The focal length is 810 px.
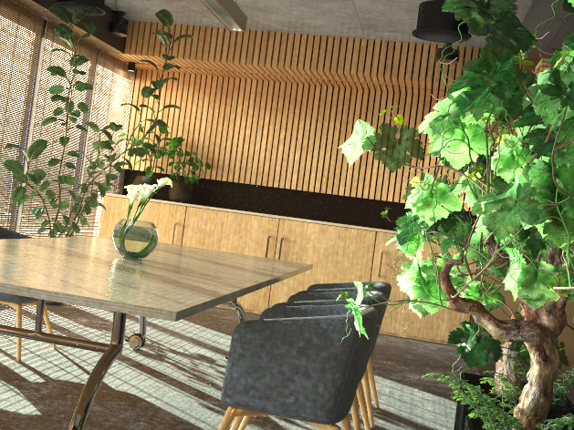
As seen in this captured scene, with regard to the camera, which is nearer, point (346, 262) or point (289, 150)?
point (346, 262)

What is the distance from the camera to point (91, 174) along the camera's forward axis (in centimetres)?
956

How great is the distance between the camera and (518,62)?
136 centimetres

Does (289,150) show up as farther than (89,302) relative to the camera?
Yes

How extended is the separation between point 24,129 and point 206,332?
113 inches

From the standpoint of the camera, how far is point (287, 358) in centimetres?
375

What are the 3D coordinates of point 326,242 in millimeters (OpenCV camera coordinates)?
(484, 344, 10178)

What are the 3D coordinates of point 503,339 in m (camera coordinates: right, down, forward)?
(0.52, 0.30, 2.00)

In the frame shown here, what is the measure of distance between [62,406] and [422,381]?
11.7 ft

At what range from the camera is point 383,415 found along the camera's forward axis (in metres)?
5.87

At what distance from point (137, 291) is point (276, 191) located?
7620 millimetres

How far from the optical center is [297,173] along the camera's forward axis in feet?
35.6

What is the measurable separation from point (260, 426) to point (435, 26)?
3.80m

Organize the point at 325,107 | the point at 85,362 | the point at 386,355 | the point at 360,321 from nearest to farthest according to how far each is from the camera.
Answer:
the point at 360,321, the point at 85,362, the point at 386,355, the point at 325,107

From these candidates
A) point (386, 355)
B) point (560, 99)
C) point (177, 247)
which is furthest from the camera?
point (386, 355)

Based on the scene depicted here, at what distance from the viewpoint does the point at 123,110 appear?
11.0 metres

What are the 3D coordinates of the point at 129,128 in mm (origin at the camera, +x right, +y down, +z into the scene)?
(-2234, -1220, 11295)

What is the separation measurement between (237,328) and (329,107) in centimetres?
735

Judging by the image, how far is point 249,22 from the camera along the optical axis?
9.43 meters

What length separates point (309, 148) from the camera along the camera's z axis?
1083cm

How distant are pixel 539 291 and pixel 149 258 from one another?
4.01 m

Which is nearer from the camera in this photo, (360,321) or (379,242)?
(360,321)

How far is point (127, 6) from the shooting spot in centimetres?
934
